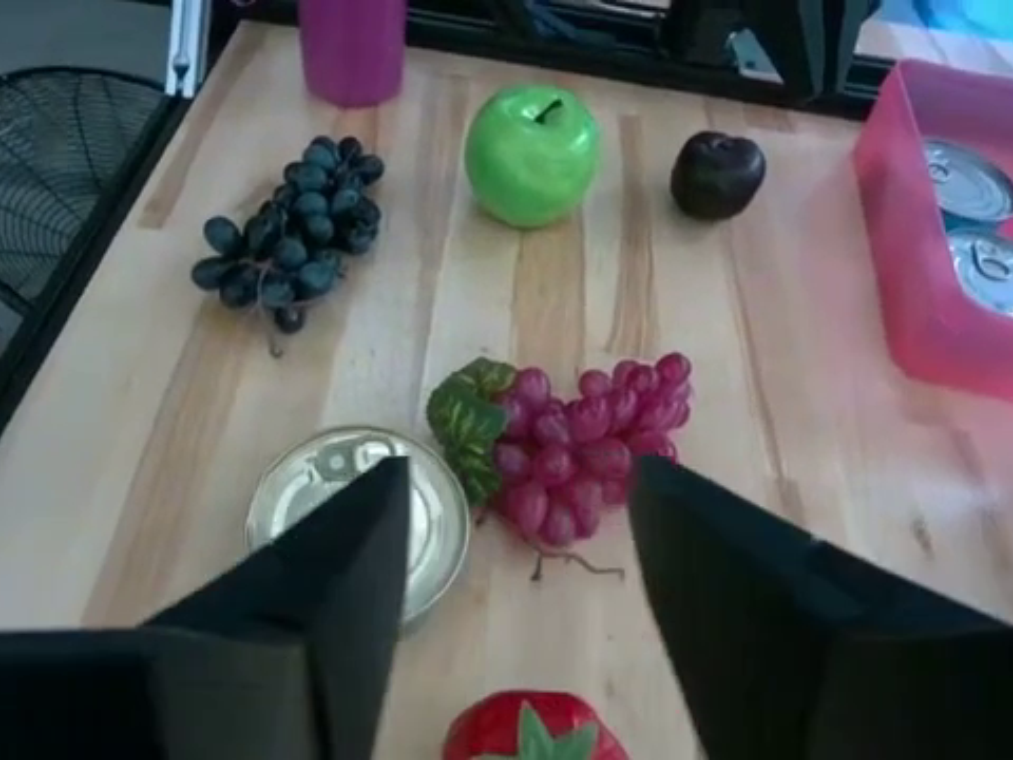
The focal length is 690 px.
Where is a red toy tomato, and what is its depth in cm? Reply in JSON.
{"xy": [526, 725], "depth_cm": 21.5}
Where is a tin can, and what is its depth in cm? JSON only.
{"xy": [976, 191], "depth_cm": 46.5}
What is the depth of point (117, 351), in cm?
34.8
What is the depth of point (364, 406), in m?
0.347
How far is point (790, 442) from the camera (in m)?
0.366
